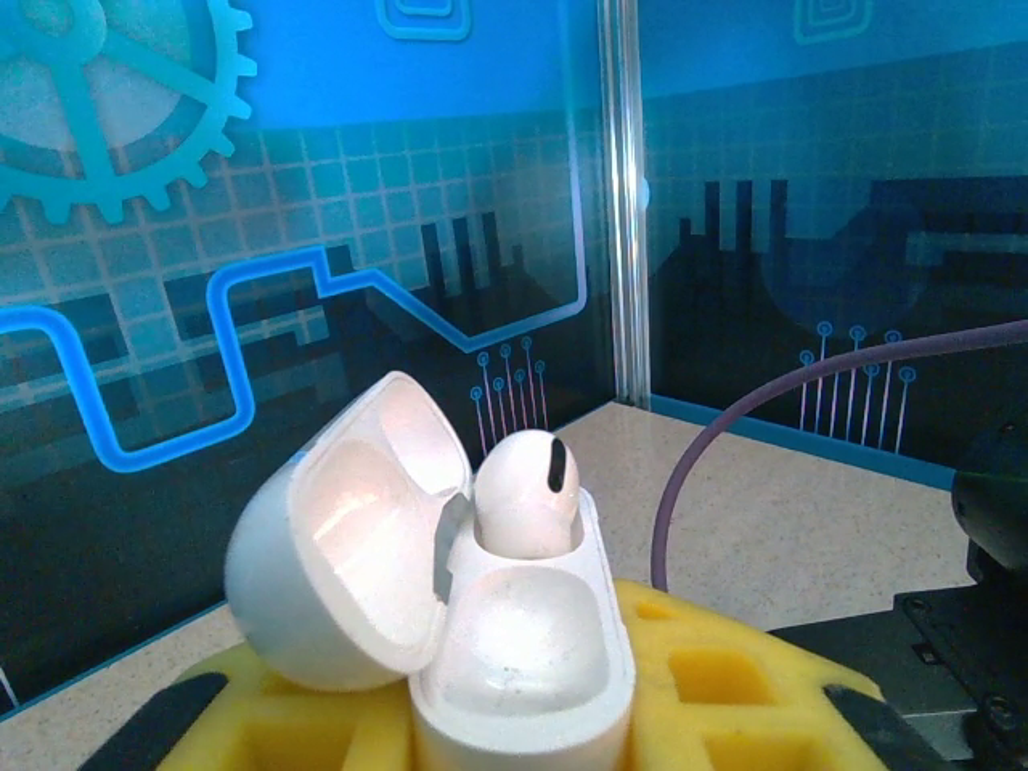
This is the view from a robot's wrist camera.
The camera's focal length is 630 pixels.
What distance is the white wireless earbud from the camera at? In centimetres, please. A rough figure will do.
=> 8 centimeters.
